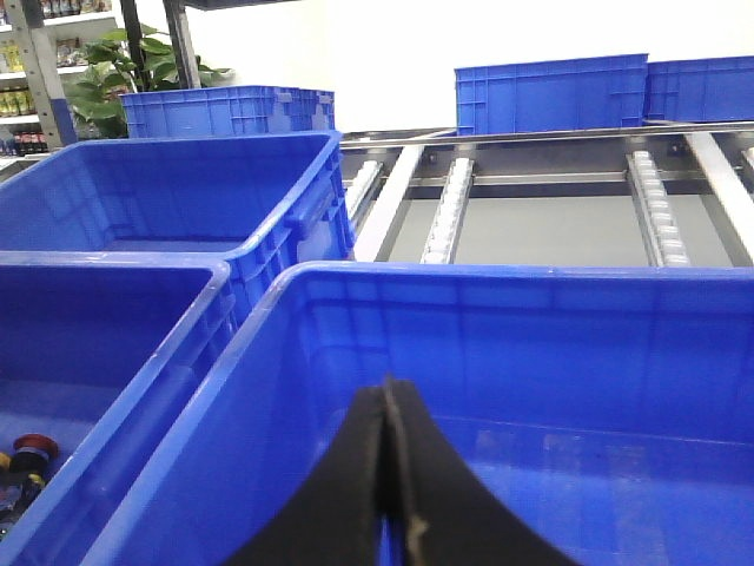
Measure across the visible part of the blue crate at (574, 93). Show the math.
Physical size ≈ 42.0 cm
Edges: (457, 99), (643, 90)
Apparent size = √((643 − 457)² + (99 − 90)²) = 186 px
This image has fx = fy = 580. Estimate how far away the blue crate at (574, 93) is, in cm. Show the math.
Distance from the camera = focal length × physical size / apparent size = 580 × 42.0 / 186 = 131.0 cm
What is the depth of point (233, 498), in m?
0.38
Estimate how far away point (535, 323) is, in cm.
44.7
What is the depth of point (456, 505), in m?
0.07
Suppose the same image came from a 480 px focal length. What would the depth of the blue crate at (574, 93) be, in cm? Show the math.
Distance from the camera = focal length × physical size / apparent size = 480 × 42.0 / 186 = 108.4 cm
